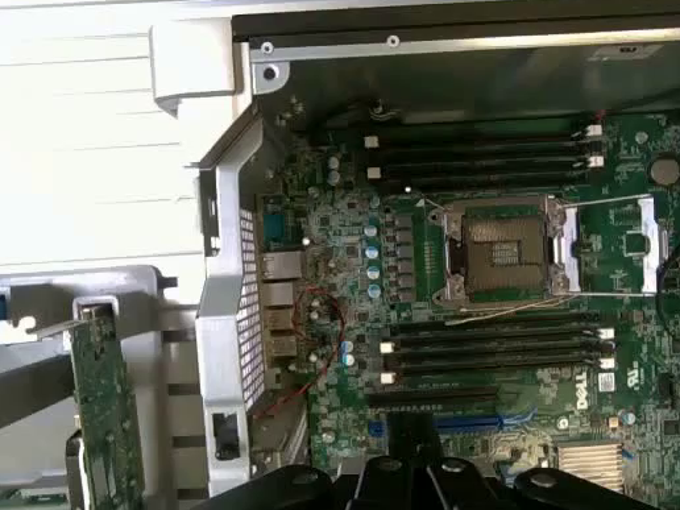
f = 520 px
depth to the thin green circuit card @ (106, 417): 33 centimetres
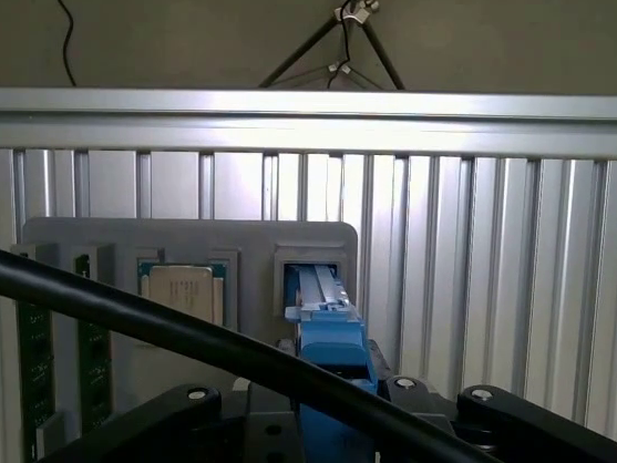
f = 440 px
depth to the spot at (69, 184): 27 centimetres
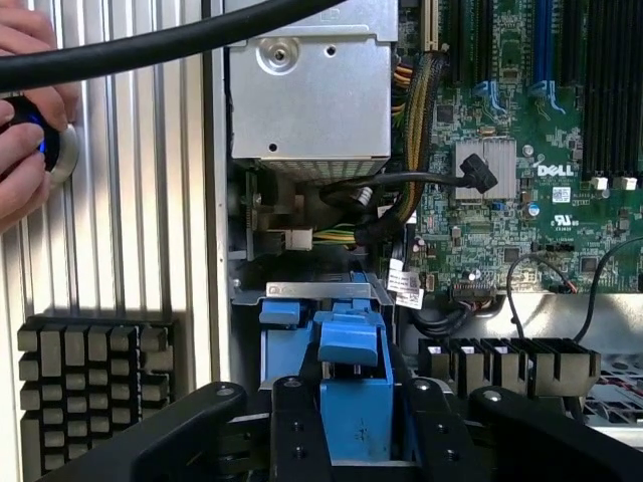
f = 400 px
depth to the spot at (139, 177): 33 centimetres
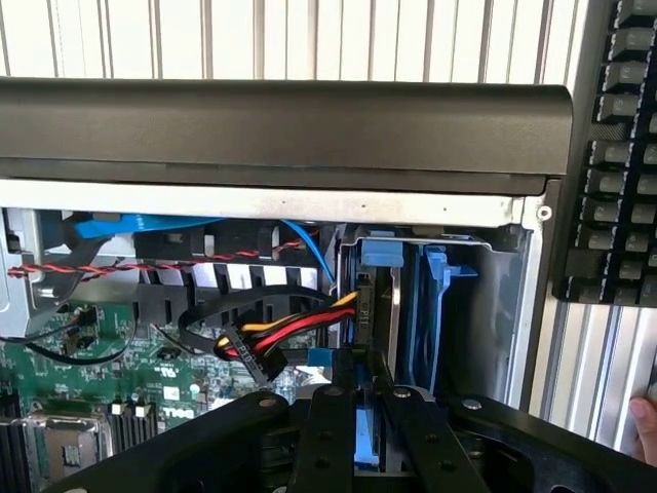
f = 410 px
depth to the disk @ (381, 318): 17 centimetres
